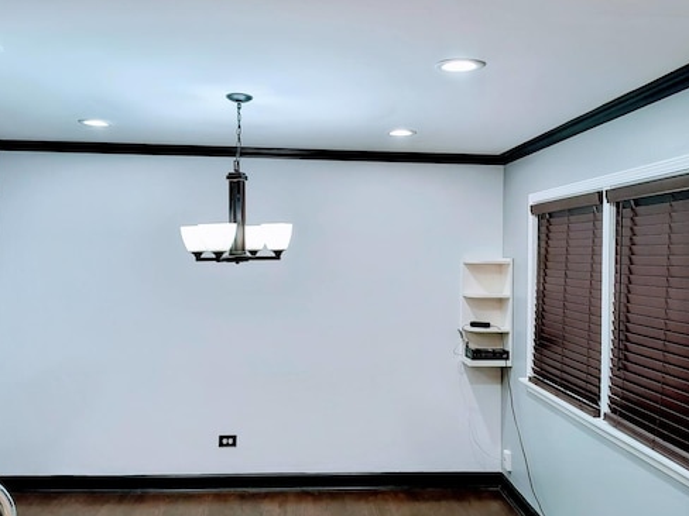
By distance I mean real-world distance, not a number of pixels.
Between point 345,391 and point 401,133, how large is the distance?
1.93 metres

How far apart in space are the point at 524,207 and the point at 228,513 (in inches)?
112

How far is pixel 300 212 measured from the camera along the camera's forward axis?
4.44m

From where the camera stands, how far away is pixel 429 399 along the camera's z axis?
4.54m

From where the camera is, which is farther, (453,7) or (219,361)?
(219,361)

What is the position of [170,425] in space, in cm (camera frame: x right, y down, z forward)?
(-125, 120, 438)

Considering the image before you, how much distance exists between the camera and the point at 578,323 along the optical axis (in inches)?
135

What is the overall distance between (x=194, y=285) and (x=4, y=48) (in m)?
2.39

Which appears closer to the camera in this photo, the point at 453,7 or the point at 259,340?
the point at 453,7

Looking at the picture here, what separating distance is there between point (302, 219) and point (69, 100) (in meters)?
1.86

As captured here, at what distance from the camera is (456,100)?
2.95m

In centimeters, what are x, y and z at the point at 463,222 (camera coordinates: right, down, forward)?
(89, -27, 454)

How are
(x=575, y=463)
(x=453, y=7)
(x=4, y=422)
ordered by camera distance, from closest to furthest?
(x=453, y=7), (x=575, y=463), (x=4, y=422)

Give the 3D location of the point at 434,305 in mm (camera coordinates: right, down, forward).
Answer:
(663, 348, 4530)

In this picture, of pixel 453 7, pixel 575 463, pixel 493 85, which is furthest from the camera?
pixel 575 463

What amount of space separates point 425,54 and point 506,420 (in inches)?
122

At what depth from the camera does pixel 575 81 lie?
8.46 ft

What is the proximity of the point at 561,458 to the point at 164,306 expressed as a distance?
2.78 m

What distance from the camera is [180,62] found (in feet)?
7.76

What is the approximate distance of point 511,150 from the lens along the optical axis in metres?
4.27

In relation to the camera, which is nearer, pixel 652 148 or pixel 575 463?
pixel 652 148

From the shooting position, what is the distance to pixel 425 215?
178 inches

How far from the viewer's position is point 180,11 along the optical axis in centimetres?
184
